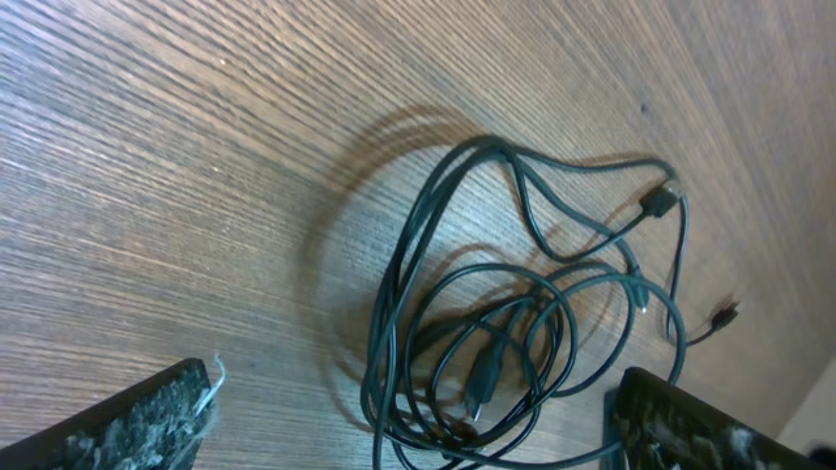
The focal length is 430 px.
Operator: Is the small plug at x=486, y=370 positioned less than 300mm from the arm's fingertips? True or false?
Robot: True
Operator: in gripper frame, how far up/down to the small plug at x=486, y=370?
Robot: Down 96mm
